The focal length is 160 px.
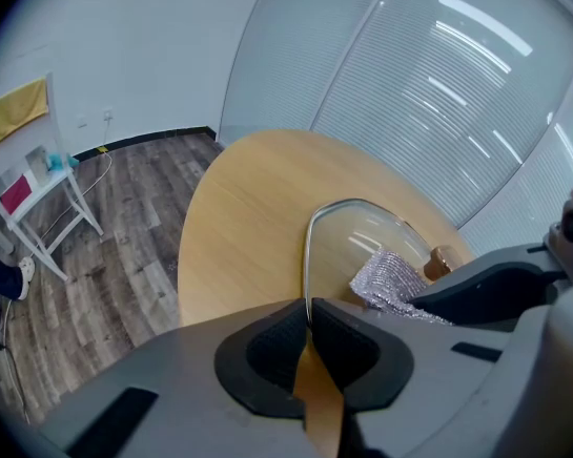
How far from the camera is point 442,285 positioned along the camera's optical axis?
0.248 ft

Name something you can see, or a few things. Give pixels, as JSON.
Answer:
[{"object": "cloth", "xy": [390, 277]}]

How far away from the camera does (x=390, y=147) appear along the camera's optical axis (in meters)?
0.653

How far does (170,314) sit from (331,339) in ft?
2.713

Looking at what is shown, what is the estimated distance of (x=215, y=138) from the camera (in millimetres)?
1593

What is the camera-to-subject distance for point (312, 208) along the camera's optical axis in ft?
0.664

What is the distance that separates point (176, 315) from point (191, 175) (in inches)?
40.23

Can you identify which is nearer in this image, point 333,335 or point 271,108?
point 333,335

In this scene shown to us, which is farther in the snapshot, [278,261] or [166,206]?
[166,206]

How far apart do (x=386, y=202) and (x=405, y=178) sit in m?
0.553

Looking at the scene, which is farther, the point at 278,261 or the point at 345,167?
the point at 345,167

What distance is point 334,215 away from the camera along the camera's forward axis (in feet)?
0.667

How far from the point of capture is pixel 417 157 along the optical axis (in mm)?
582

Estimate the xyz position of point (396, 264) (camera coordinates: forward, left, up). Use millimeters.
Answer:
(108, -87, -29)

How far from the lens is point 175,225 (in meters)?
0.877

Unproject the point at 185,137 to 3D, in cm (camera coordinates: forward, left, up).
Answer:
(148.4, 114.7, 100.4)

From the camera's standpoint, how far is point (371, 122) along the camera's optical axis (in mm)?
657

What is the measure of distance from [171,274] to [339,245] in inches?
34.06
